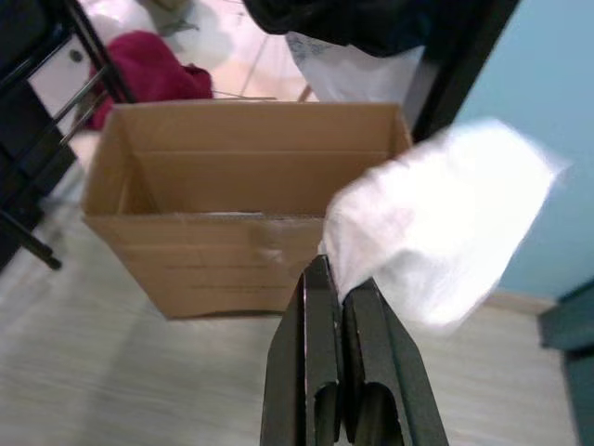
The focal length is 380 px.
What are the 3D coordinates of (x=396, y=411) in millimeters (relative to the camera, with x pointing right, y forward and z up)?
(16, 62, -32)

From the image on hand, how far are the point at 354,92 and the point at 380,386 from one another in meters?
0.788

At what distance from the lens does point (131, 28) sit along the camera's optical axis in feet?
3.273

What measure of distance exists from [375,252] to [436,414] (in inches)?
1.46

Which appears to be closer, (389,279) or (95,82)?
(389,279)

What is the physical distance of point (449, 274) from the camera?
10.3cm

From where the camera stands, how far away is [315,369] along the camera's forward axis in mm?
67

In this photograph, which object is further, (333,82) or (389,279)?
(333,82)

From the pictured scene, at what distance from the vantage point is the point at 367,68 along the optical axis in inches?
28.29

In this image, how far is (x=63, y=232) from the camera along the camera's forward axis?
843mm

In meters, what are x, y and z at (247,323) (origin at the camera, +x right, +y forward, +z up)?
(-0.100, 0.767, -0.213)

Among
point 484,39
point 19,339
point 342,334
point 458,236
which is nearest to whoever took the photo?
point 342,334

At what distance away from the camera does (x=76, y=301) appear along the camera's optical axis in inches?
30.60

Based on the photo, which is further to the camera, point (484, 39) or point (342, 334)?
point (484, 39)

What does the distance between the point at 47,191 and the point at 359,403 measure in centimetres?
100.6

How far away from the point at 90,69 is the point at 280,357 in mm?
1109

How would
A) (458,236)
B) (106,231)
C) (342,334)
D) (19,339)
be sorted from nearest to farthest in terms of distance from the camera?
(342,334), (458,236), (106,231), (19,339)

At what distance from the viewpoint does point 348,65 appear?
29.04 inches

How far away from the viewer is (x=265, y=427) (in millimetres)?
62

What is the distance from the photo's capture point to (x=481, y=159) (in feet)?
0.376

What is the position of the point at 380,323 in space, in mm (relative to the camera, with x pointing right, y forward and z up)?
(17, 76, -21)

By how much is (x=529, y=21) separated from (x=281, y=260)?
39.2cm

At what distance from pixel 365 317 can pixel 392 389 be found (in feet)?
0.050
